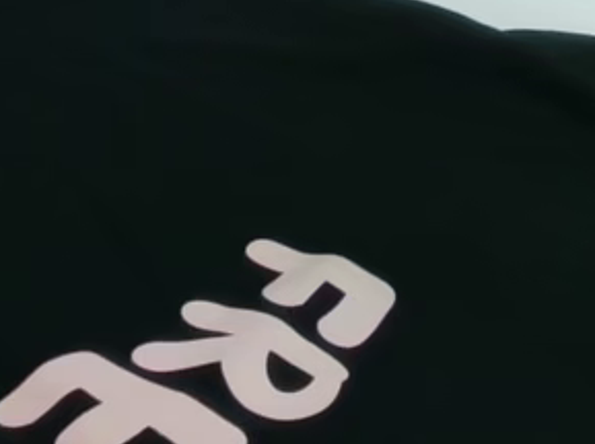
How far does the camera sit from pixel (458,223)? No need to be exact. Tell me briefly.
Roughly 15 in from the viewpoint.
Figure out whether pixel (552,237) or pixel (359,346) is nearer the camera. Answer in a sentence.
Pixel (359,346) is the nearer one.
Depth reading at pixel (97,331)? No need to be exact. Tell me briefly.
Roughly 13 in from the viewpoint.
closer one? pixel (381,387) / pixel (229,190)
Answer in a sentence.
Pretty sure it's pixel (381,387).
